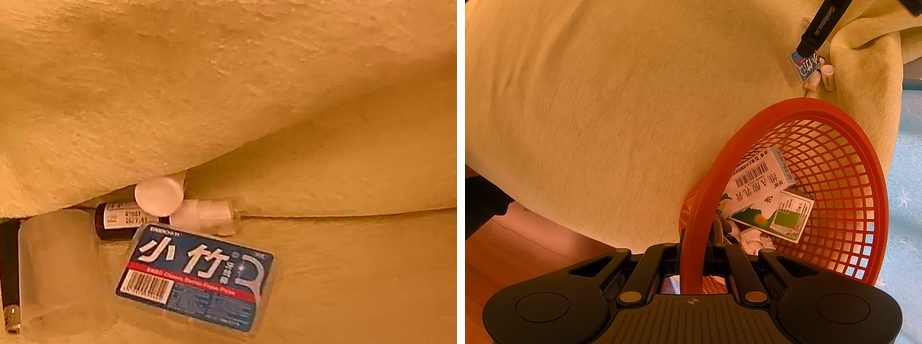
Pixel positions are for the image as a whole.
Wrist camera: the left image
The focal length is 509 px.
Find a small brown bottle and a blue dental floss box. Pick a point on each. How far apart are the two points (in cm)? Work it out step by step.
Small brown bottle: pixel (116, 220), depth ~ 27.7 cm
Blue dental floss box: pixel (195, 284), depth ~ 24.6 cm
Offset across the image ~ 5.7 cm
Depth offset = 27.7 - 24.6 = 3.1 cm
Total distance = sqrt(offset across the image**2 + depth offset**2) = sqrt(5.7**2 + 3.1**2) = 6.5 cm
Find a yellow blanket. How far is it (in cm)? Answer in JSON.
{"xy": [311, 87], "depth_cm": 20.6}
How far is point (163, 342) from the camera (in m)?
0.26
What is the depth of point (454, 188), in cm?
27.6
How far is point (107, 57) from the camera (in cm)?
20.1
